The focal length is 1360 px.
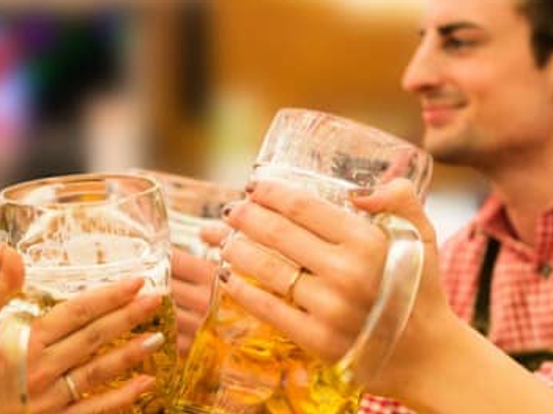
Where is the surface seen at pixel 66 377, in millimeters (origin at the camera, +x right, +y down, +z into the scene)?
(-148, 120, 954)

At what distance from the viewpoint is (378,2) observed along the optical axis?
4.06 m

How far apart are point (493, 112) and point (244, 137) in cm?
193

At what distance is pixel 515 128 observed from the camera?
2267 millimetres

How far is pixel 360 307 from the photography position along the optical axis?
940 millimetres

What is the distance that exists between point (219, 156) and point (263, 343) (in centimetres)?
319

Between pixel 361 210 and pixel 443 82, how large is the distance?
4.51 ft

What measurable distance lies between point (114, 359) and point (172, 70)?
3.32 meters

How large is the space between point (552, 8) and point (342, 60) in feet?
5.71

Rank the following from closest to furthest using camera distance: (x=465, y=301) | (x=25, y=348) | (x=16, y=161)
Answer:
1. (x=25, y=348)
2. (x=465, y=301)
3. (x=16, y=161)

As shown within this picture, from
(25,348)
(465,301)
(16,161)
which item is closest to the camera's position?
(25,348)

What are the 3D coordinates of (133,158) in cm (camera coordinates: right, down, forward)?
(-44, -15, 419)

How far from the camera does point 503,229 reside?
227 cm

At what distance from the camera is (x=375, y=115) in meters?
4.01

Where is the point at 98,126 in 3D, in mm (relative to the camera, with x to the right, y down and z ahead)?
(-544, -245, 4162)

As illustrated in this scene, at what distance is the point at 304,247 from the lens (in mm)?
960

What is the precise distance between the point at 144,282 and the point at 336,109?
3.07m

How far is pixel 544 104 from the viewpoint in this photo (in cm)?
230

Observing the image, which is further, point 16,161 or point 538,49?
point 16,161

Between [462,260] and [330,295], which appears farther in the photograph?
[462,260]

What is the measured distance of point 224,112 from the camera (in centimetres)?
411

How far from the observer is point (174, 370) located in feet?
3.43

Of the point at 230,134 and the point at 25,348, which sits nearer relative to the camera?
the point at 25,348
